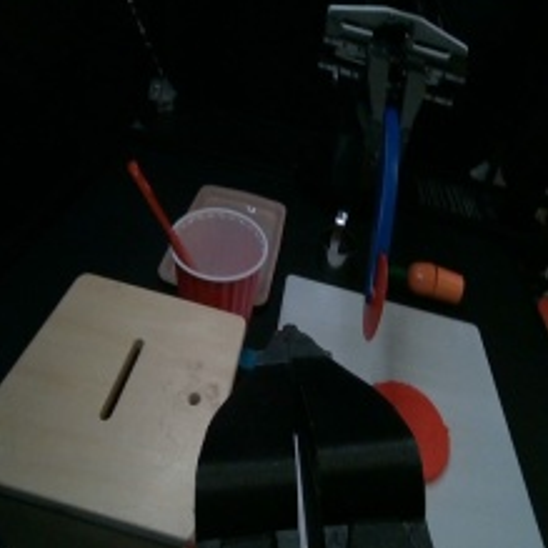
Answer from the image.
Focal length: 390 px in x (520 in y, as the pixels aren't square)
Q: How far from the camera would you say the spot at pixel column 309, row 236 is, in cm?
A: 62.5 centimeters
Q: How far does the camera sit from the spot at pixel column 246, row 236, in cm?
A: 42.4 centimeters
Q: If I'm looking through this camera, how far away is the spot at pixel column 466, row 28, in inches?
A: 30.5 inches
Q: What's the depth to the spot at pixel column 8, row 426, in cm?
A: 23.7 centimeters
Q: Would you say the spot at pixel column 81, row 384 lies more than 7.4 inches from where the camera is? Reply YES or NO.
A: YES
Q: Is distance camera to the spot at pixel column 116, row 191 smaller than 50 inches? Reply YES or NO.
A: YES
